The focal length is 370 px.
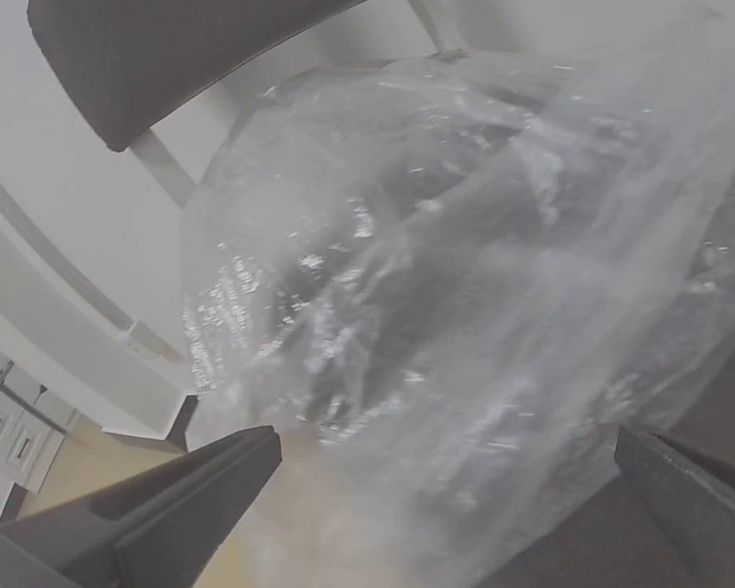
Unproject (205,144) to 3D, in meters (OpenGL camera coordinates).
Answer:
(-0.187, 0.160, -0.390)

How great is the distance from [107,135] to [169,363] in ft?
2.596

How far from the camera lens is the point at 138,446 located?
1.199 meters

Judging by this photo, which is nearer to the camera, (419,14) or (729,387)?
(729,387)

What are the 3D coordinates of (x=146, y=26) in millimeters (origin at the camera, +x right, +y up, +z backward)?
(-184, 198, -231)

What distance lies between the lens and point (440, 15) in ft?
1.164

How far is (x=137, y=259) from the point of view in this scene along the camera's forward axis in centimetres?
61.9

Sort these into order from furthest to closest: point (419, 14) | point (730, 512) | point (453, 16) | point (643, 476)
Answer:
point (453, 16) > point (419, 14) > point (643, 476) > point (730, 512)

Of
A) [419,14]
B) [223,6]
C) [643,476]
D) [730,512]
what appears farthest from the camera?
[419,14]

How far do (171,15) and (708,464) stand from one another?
38.5 centimetres

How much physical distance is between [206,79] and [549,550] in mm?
363

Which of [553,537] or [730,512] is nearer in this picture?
[730,512]

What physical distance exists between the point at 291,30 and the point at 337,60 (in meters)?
0.312

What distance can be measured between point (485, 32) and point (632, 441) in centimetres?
59.9

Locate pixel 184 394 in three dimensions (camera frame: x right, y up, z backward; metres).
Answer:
(-0.531, -0.293, -1.047)

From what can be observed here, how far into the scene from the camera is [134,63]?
0.778 feet

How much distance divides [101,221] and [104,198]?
65 mm

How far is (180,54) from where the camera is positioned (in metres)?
0.249

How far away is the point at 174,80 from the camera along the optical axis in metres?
0.258

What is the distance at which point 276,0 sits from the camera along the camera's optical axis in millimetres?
263

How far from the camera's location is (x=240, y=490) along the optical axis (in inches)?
3.42

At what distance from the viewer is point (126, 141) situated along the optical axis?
0.889 feet
